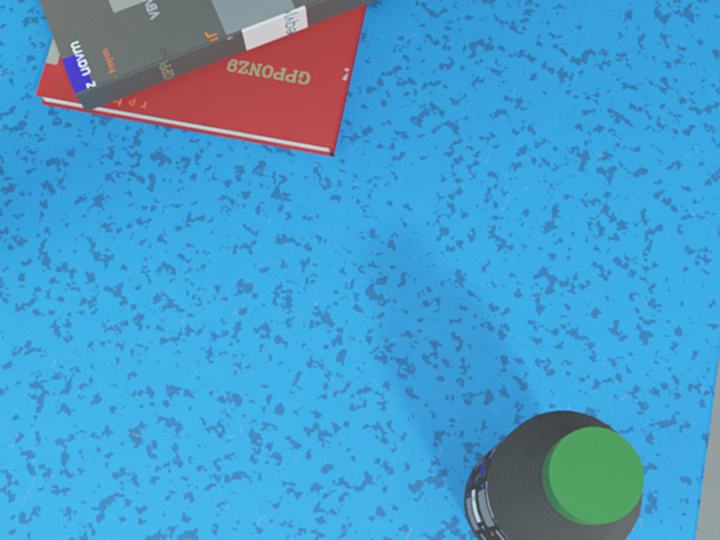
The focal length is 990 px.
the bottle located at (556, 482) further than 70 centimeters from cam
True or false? false
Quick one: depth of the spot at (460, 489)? 46.5 centimeters
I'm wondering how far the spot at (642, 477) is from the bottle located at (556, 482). 2.7 centimeters
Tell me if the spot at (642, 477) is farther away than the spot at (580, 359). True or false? false
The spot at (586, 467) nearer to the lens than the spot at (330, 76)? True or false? true
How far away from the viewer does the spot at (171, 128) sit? 51.8 centimeters
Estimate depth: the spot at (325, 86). 51.2 centimeters
